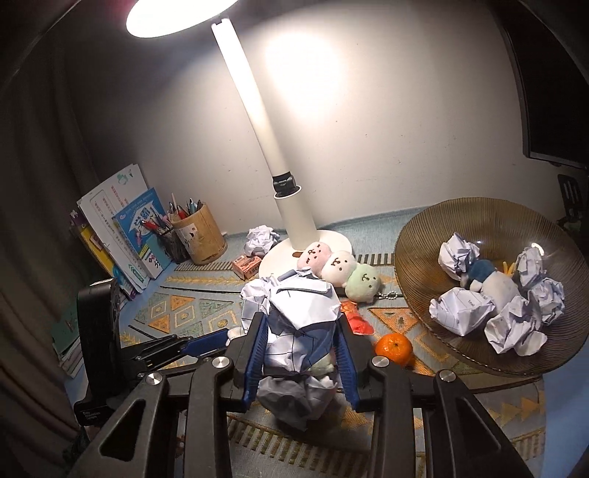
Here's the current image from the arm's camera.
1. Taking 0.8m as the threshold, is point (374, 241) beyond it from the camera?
No.
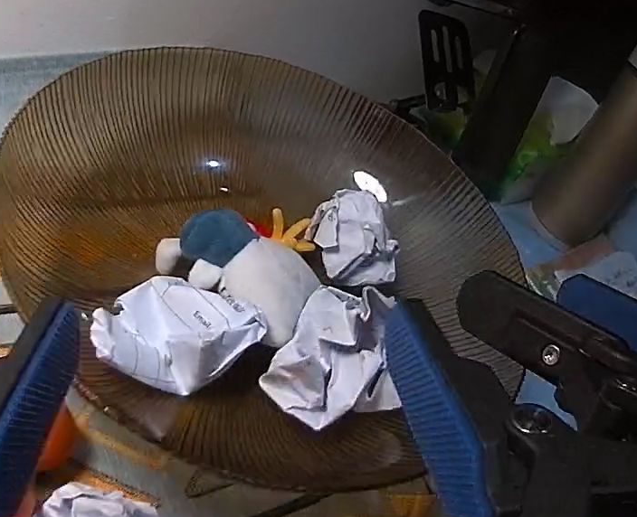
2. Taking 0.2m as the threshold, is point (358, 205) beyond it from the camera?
Yes.
